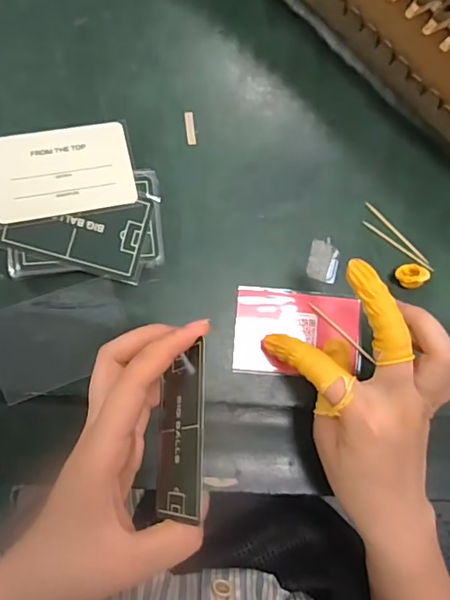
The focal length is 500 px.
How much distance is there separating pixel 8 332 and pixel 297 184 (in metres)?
0.22

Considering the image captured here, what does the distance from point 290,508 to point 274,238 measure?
0.21 meters

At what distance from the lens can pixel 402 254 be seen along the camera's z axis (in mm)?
356

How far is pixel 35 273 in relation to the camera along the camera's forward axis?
0.972 feet

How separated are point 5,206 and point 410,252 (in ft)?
0.89

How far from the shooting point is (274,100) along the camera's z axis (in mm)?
351

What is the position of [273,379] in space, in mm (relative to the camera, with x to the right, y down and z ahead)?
(31, 54, 337)

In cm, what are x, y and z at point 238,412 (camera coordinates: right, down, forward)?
(0.8, 7.7, 33.8)

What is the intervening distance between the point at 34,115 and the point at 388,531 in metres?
0.34

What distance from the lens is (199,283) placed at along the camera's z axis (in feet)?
1.08

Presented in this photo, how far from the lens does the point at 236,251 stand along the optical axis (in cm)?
33.7

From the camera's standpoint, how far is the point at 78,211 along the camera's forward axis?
0.988ft

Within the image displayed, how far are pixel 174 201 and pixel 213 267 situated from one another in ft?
0.17

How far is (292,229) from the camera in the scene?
347mm

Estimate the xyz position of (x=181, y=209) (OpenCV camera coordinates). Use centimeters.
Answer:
(-3.0, -6.0, 33.2)

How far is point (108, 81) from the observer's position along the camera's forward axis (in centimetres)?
32.8

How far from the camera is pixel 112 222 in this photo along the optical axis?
0.30 m
